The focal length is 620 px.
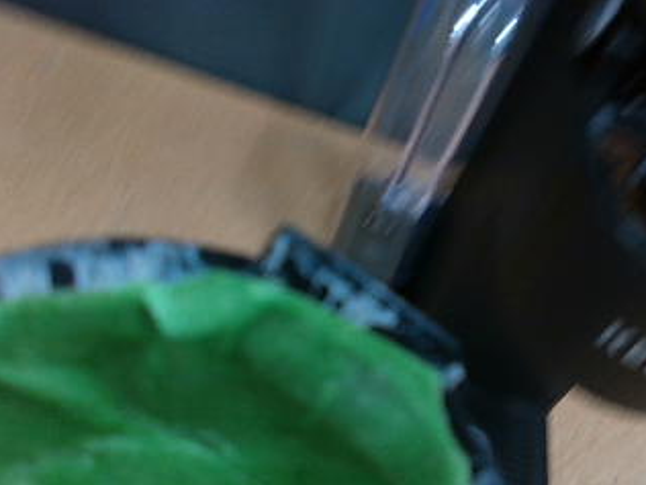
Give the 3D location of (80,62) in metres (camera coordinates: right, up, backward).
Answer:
(-0.242, 0.180, -0.635)

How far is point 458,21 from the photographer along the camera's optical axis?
1.057ft

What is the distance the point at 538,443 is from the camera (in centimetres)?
44.9

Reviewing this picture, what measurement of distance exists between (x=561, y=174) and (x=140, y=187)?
1.274 feet

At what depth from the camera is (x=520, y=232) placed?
293 mm

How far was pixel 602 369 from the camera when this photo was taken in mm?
258

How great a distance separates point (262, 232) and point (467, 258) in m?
0.22

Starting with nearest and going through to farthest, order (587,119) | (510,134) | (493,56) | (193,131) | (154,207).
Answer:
(587,119) → (493,56) → (510,134) → (154,207) → (193,131)

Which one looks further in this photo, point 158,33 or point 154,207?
point 158,33

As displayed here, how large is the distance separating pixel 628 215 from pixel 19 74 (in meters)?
0.57

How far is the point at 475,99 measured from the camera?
33.8 centimetres

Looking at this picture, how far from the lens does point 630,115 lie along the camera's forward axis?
27.4 cm

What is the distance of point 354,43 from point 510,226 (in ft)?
1.21

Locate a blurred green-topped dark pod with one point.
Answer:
(221, 387)

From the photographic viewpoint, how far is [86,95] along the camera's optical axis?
608 mm

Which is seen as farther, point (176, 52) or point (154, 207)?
point (176, 52)

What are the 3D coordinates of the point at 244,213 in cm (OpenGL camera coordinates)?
(-7.1, 2.6, -56.1)

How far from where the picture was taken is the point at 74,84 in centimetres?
61.3
